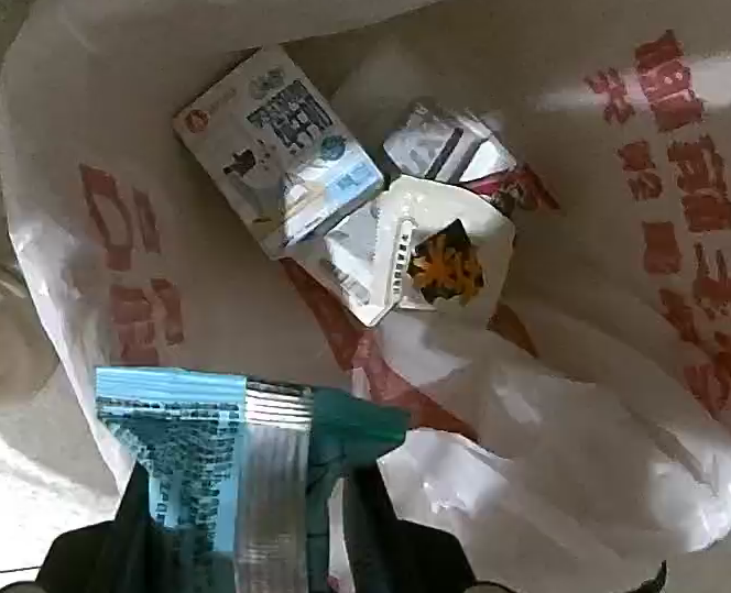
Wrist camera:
**Question:** camera to point 145,573 distance pls
Answer in cm.
**Answer:** 9.1

**Question:** Estimate depth: point 537,341. Answer in cm.
**Answer:** 33.7

**Question:** Estimate how far from the lens point 622,377 is. Answer in cm.
**Answer:** 27.5

**Question:** Which one is farther, camera-wise: point 266,423 or point 631,326?
**Answer:** point 631,326

**Question:** the depth at point 542,64 in cm?
**Answer:** 29.6

